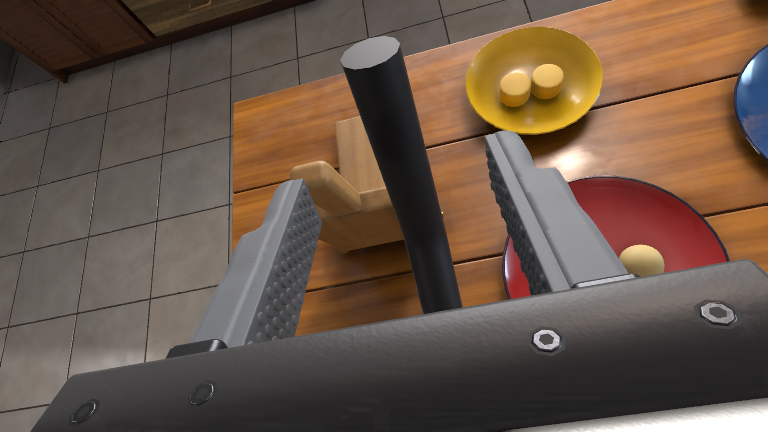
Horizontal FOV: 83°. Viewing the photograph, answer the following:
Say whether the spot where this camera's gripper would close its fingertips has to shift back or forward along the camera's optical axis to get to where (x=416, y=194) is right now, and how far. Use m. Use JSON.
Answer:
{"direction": "forward", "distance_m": 0.039}

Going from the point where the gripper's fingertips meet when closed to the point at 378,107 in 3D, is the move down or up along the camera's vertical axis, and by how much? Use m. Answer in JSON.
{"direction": "up", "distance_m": 0.027}

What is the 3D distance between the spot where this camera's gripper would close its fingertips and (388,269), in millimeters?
408

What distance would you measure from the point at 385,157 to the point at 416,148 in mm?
13

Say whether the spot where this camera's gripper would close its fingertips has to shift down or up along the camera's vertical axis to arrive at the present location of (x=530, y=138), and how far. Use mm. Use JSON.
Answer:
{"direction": "up", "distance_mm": 90}

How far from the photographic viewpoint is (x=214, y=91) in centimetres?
193.9

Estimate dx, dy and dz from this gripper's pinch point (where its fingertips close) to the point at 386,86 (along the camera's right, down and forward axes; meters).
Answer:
(-0.004, -0.033, 0.000)

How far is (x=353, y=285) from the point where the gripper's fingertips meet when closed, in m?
0.418

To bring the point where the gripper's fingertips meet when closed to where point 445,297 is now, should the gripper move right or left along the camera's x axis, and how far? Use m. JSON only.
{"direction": "right", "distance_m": 0.027}

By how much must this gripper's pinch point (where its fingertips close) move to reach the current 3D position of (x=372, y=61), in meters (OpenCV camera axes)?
(-0.009, -0.041, -0.004)

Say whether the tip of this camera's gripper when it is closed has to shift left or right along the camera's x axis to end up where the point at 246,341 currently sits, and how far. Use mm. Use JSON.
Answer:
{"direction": "left", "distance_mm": 34}

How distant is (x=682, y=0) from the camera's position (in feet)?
1.954

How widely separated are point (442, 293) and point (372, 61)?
12.3 centimetres

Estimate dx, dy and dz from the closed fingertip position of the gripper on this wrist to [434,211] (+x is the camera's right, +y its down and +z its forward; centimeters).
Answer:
(1.9, 1.0, 5.2)

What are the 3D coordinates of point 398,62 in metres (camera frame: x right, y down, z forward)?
(0.005, -0.053, 0.151)

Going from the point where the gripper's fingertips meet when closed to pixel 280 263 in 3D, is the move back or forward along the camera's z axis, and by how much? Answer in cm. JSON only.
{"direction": "back", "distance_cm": 3.5}

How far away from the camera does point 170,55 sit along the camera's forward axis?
2.096 m

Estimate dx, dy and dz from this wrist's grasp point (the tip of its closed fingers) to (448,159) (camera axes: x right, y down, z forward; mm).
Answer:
(83, -65, 437)

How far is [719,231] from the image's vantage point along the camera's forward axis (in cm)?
48.1
